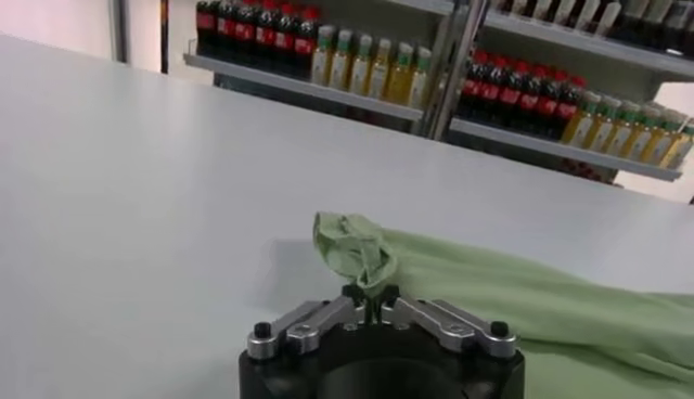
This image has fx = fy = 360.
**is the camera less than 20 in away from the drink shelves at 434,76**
No

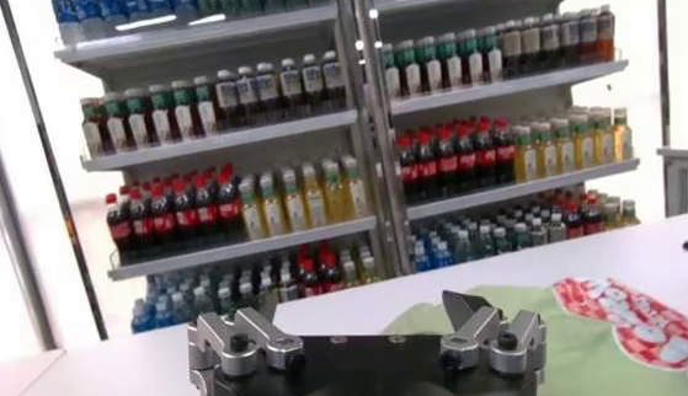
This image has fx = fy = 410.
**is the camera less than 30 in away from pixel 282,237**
No

